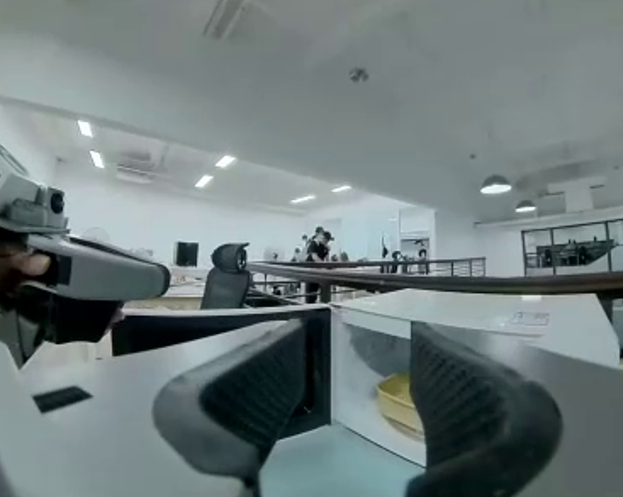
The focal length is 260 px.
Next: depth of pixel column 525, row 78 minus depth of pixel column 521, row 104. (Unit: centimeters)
-45 cm
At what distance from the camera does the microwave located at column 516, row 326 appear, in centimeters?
25 cm
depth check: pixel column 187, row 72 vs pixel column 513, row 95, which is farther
pixel column 513, row 95
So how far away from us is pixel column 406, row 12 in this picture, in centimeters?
180 cm
